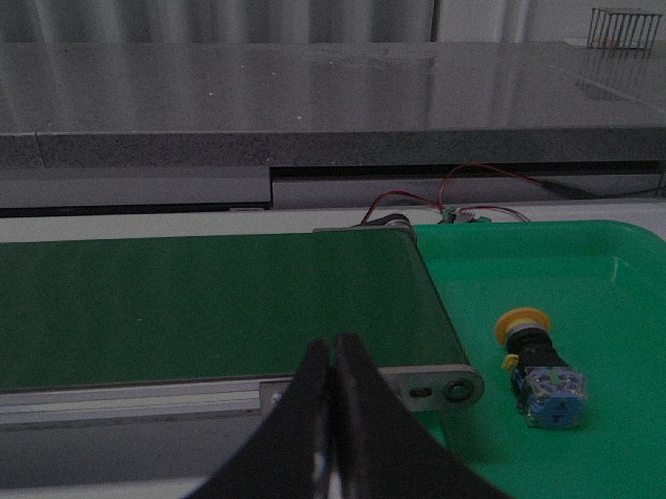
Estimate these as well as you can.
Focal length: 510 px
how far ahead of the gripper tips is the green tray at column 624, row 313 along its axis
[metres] Still 0.246 metres.
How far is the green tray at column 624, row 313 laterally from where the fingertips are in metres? 0.223 metres to the right to line up with the green tray at column 624, row 313.
